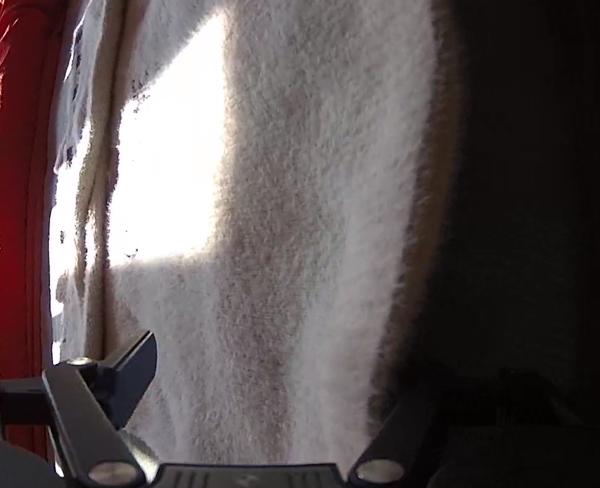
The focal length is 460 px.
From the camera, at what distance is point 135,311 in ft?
1.034

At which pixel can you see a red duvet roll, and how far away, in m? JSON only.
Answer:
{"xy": [14, 163], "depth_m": 0.787}

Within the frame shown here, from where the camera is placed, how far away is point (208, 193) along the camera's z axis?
242 mm

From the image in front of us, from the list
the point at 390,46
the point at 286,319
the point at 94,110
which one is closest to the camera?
the point at 390,46

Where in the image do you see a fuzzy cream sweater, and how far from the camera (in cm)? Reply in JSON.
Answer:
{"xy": [282, 138], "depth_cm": 19.7}

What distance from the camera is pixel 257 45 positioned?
0.215m

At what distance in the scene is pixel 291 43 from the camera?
0.195 m

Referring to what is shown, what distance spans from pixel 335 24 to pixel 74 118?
0.398 metres

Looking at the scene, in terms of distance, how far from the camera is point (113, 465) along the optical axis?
61 mm

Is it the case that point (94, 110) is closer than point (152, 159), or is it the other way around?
point (152, 159)

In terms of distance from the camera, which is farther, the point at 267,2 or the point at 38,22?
the point at 38,22

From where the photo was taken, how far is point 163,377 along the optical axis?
274mm

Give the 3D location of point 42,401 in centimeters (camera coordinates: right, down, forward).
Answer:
(-5.8, 3.7, 8.7)

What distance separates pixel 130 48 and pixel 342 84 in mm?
282

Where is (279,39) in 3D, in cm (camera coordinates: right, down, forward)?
(-0.8, -9.7, 20.1)

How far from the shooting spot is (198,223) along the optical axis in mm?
248

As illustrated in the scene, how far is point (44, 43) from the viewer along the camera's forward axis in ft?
2.733

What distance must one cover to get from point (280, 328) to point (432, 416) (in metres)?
0.115

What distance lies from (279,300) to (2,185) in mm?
836
